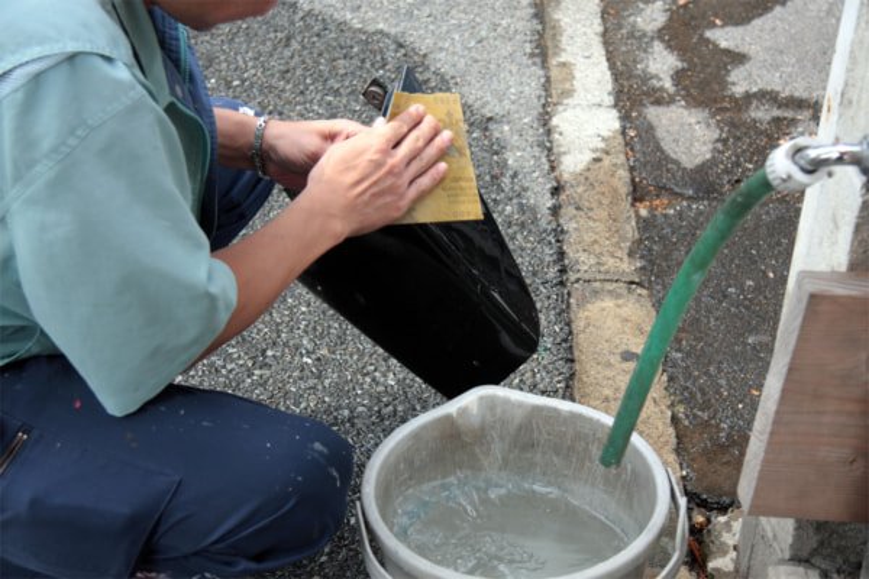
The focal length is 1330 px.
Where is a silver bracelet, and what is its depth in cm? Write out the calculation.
Location: (259, 146)
Opposite edges: (259, 175), (261, 116)
Span in the image = sqrt((261 - 259)^2 + (175 - 116)^2) = 59 px
Real span: about 6.3 cm
Depth = focal length * real span / span in the image = 1330 * 6.3 / 59 = 142.0 cm
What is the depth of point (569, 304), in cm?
168.7
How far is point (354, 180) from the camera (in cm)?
119.8
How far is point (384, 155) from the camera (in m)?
1.21
